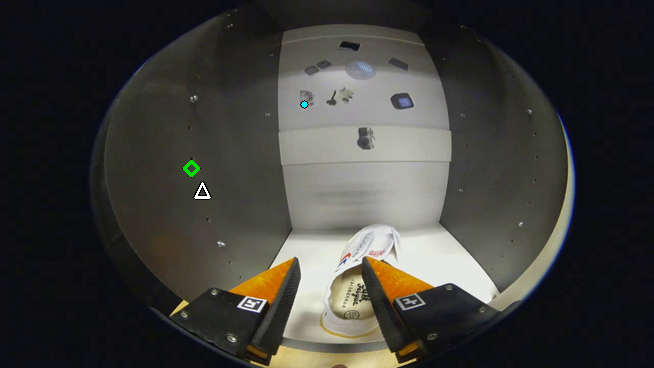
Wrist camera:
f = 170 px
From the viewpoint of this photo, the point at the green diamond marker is 10 cm away.
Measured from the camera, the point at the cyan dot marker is 27 cm away.
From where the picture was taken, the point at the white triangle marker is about 11 cm away.
